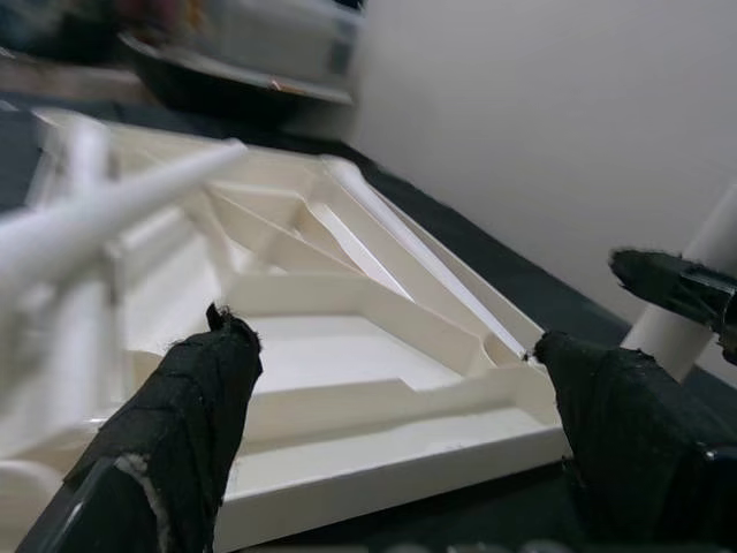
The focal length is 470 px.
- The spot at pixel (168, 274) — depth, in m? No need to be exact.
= 0.31
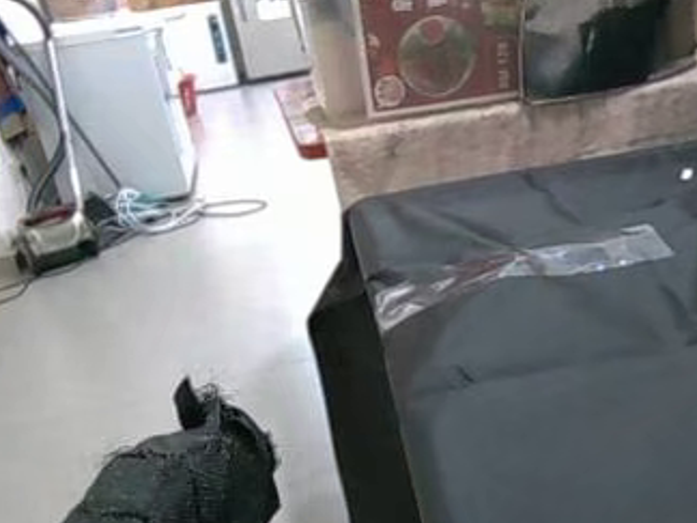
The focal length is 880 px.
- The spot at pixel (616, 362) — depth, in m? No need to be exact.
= 0.36
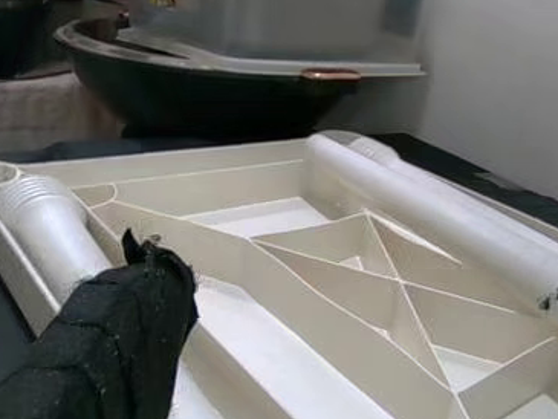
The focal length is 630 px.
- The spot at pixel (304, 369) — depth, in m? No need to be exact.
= 0.31
